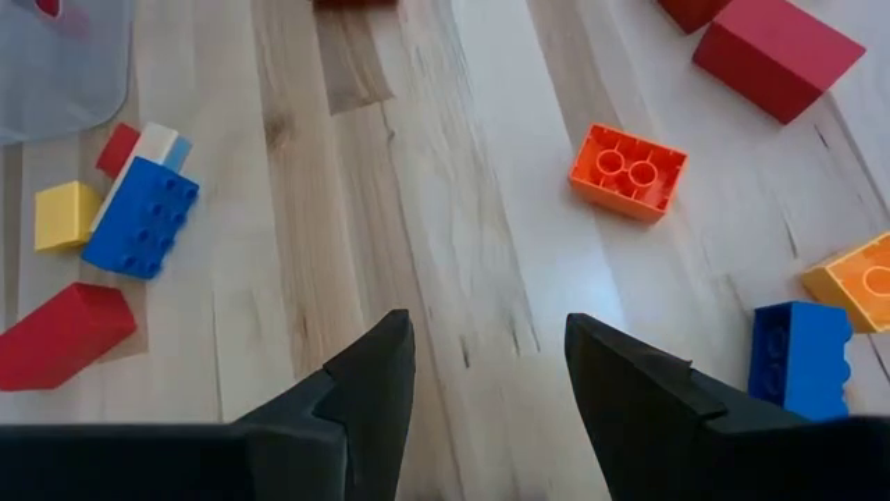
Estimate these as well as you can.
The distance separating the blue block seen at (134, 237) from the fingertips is 0.233m.
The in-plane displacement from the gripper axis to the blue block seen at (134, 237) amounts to 0.186m to the left and 0.024m down.
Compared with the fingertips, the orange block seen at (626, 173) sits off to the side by 0.073m to the right.
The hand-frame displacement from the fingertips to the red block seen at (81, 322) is 0.209m to the left, 0.064m down and 0.115m forward.
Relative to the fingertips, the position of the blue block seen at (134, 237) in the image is higher.
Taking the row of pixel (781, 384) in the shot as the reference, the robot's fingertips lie above it.
